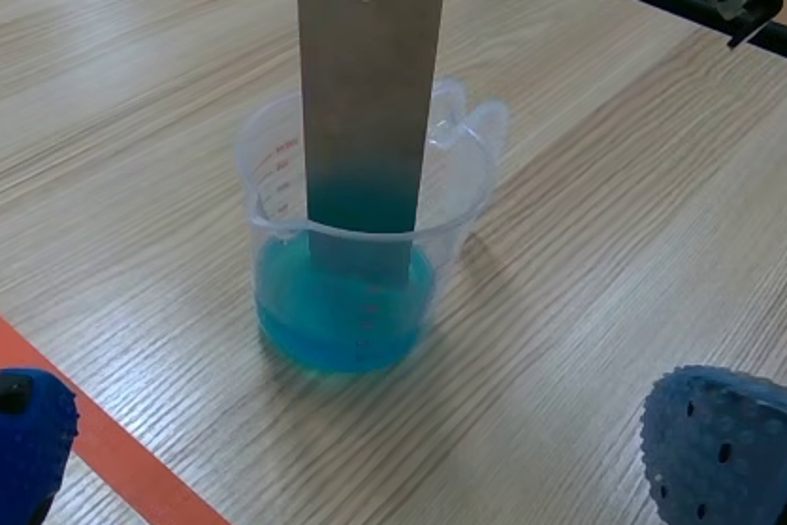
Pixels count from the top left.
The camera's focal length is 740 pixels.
Give your best guess for how wide the blue liquid is.
A) 6.8 centimeters B) 3.4 centimeters
A
